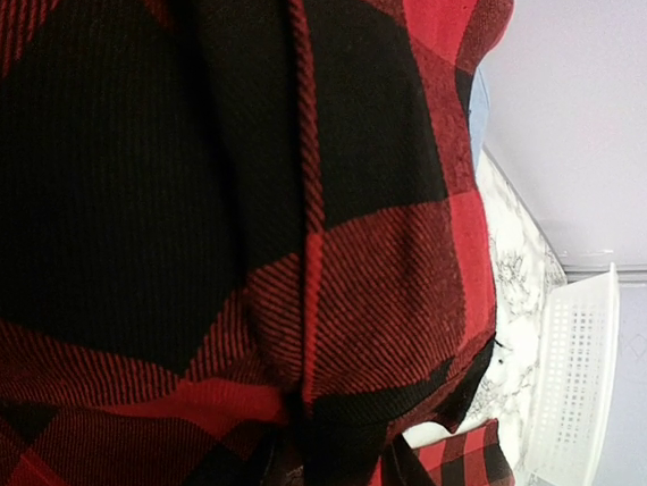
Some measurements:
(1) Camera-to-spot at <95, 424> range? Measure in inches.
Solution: 3.0
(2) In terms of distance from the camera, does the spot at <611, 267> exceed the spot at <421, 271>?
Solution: yep
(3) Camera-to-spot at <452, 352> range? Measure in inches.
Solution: 2.9
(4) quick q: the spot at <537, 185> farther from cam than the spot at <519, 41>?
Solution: yep
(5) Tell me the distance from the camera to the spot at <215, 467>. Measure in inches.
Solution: 3.4
